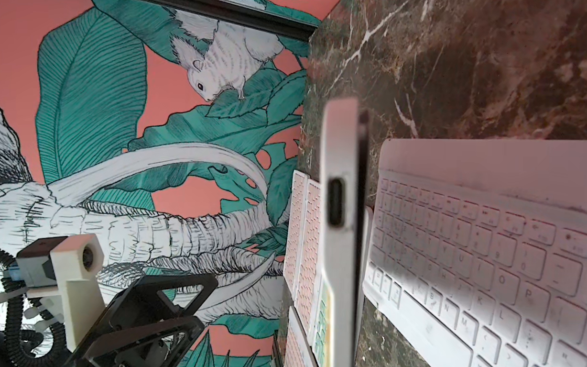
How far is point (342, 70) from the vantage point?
1.621 ft

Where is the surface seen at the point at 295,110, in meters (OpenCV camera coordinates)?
(0.011, -0.163, 0.806)

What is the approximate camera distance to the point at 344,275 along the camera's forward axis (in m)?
0.060

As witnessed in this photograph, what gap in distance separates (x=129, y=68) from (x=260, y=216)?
405 millimetres

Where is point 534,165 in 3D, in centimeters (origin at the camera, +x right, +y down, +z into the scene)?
(12.7, -0.9, 15.4)

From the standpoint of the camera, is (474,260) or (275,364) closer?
(474,260)

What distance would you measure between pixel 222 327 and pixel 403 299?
2.249ft

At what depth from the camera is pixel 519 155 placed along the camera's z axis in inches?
6.50

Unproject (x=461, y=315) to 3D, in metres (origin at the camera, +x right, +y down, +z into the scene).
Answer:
(0.110, 0.080, 0.192)

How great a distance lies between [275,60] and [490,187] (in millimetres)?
681

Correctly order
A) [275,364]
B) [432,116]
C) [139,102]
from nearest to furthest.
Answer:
[432,116] → [139,102] → [275,364]

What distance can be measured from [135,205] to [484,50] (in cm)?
74.8

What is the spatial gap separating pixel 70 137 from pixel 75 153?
0.103 ft

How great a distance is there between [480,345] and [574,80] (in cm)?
14.3

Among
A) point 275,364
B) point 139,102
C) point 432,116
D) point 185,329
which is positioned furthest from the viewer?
point 275,364

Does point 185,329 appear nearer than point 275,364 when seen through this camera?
Yes

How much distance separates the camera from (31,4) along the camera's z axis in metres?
0.700

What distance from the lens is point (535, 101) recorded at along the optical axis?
16.3cm

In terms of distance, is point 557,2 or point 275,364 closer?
point 557,2

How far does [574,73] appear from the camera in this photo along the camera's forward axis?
144mm

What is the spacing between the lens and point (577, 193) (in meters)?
0.130

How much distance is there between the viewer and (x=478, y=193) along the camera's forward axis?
0.190m

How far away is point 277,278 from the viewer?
848 millimetres
